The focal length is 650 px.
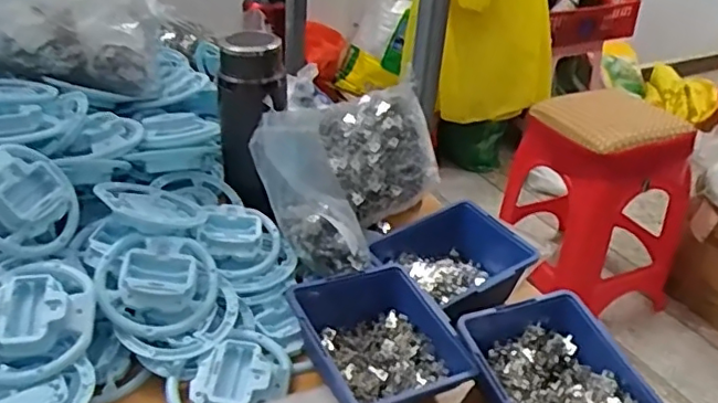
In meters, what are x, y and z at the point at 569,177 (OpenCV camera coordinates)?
(0.507, -0.059, 1.562)

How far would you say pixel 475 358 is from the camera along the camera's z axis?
52.5 cm

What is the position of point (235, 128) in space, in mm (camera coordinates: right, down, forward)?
(-136, -80, 715)

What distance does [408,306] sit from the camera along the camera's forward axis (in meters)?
0.587

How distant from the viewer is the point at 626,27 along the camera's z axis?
2222 millimetres

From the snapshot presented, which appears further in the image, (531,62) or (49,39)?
(531,62)

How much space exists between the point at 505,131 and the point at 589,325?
1.784 meters

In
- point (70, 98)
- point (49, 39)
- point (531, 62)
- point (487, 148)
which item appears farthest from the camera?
point (487, 148)

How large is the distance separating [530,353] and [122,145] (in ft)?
1.558

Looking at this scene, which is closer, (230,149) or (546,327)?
(546,327)

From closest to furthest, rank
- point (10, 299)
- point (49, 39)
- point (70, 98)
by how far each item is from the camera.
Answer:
point (10, 299) < point (70, 98) < point (49, 39)

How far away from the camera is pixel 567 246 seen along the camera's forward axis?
157.2 centimetres

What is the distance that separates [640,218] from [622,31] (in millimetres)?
648

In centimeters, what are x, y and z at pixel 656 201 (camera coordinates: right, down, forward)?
(97.8, 0.0, 212.8)

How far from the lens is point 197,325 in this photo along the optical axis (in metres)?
0.575

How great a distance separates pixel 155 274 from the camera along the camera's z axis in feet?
1.894

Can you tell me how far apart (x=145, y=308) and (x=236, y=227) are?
0.131 metres

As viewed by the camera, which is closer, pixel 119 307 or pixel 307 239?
pixel 119 307

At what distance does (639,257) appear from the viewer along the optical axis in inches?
76.05

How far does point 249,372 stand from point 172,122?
0.334 meters

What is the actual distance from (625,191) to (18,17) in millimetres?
1271

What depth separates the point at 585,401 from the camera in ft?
1.651

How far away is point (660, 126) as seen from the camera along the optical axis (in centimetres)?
147.0
